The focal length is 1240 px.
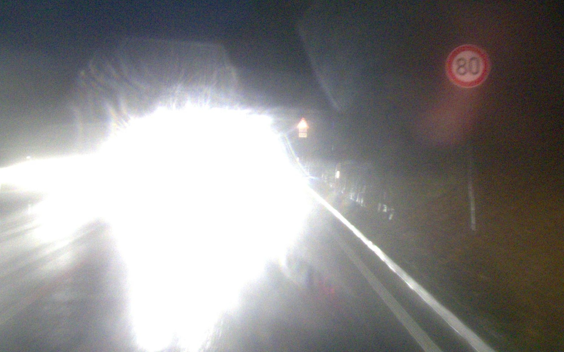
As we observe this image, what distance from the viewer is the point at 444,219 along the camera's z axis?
1993 cm

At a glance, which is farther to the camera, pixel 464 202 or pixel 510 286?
pixel 464 202

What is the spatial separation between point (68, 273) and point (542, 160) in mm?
9453

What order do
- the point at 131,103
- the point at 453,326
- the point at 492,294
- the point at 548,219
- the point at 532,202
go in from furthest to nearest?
the point at 131,103 → the point at 532,202 → the point at 548,219 → the point at 492,294 → the point at 453,326

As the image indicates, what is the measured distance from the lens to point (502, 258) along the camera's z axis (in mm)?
14500

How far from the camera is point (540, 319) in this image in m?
9.97

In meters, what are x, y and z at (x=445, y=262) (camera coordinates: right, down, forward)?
(2.00, 1.05, 15.23)

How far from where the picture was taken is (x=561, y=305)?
10810 mm

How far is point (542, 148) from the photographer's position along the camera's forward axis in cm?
2095

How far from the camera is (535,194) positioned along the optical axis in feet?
58.3

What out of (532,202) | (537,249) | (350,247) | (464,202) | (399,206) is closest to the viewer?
(537,249)

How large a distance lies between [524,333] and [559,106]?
12.6 metres

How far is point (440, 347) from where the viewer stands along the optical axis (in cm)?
940

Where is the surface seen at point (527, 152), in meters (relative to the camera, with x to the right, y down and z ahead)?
(4.19, -0.39, 21.18)

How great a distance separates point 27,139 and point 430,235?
18.8 metres

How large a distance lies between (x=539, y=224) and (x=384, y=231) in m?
4.48

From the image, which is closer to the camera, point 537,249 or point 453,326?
point 453,326

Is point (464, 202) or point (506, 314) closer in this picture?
point (506, 314)

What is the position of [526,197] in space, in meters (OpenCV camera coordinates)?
(3.44, 0.31, 17.53)

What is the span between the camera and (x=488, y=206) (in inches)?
764

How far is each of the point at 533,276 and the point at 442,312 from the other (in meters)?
1.95

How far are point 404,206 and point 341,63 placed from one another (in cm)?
505

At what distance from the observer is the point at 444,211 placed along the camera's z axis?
67.3 ft
